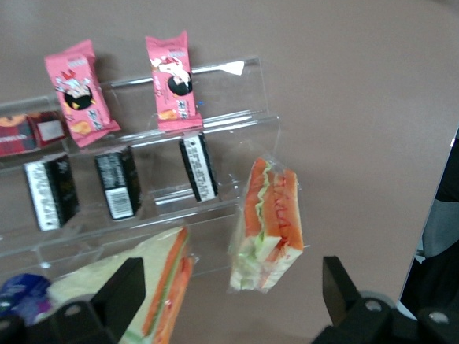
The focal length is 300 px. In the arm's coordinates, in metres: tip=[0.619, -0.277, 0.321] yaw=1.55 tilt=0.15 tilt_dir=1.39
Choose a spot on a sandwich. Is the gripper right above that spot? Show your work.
Sandwich: at (163, 253)
Spot straight below the gripper: (219, 158)
Gap right in the picture ≈ -0.062 m
Gap up in the picture ≈ -0.060 m
Picture right, in the arm's axes = (cos(yaw), sin(yaw)) = (cos(1.55), sin(1.55)) = (0.021, 1.000)
Picture up, in the arm's axes = (-sin(yaw), cos(yaw)) = (-1.000, 0.021)
Move = gap right * picture right + gap up * picture up = -0.062 * (0.021, 1.000) + (-0.060) * (-1.000, 0.021) = (0.059, -0.063) m
New position = tip + move = (0.619, -0.277) + (0.059, -0.063) = (0.678, -0.340) m
Distance to move = sqrt(0.059^2 + (-0.063)^2) = 0.086 m
Lined up (within 0.02 m)? 0.086 >= 0.02, so no
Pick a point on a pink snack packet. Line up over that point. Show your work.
Pink snack packet: at (71, 68)
Spot straight below the gripper: (219, 158)
Gap right in the picture ≈ -0.177 m
Gap up in the picture ≈ 0.130 m
Picture right, in the arm's axes = (cos(yaw), sin(yaw)) = (cos(1.55), sin(1.55)) = (0.021, 1.000)
Picture up, in the arm's axes = (-sin(yaw), cos(yaw)) = (-1.000, 0.021)
Move = gap right * picture right + gap up * picture up = -0.177 * (0.021, 1.000) + 0.130 * (-1.000, 0.021) = (-0.134, -0.174) m
New position = tip + move = (0.619, -0.277) + (-0.134, -0.174) = (0.485, -0.451) m
Distance to move = sqrt((-0.134)^2 + (-0.174)^2) = 0.220 m
Lined up before moving (within 0.02 m)? 0.220 >= 0.02, so no
